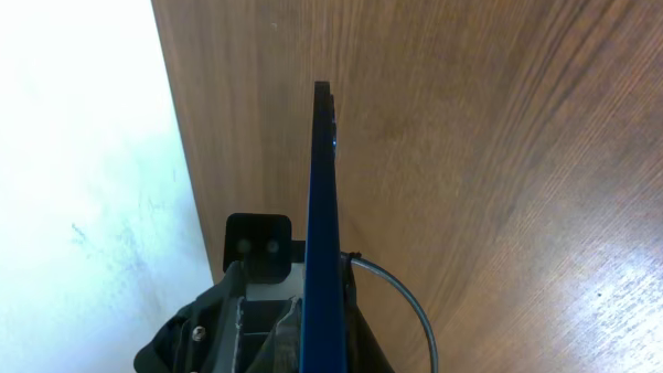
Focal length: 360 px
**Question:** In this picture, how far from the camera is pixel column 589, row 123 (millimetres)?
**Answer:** Maybe 243 mm.

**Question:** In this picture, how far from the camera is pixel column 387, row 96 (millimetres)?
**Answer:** Maybe 311 mm.

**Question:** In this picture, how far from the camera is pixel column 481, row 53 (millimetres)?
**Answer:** Maybe 254 mm.

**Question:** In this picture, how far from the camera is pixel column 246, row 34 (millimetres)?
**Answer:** Maybe 354 mm.

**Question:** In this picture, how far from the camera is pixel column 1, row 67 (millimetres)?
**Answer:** Maybe 305 mm.

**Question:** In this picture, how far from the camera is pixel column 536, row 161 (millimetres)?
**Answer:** Maybe 276 mm.

